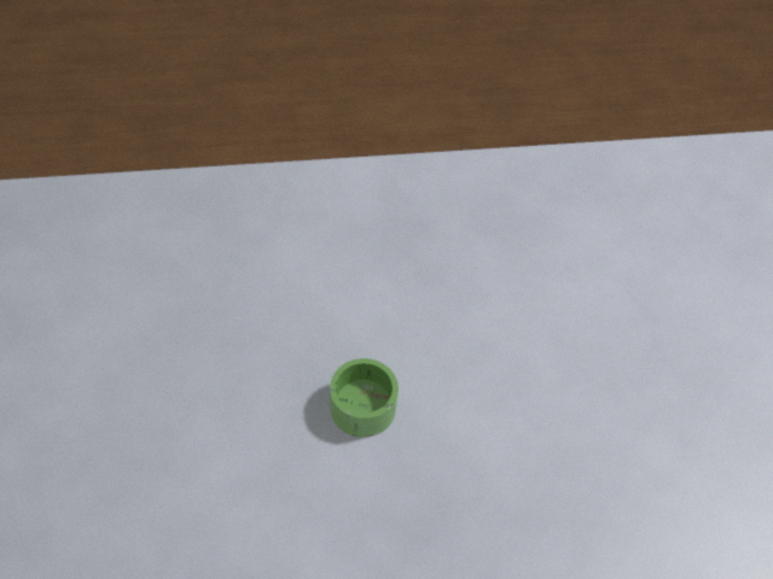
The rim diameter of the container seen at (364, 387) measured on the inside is 0.026 m.
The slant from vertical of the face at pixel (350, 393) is 90 degrees.
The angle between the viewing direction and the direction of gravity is 35 degrees.
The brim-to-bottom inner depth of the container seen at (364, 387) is 0.015 m.
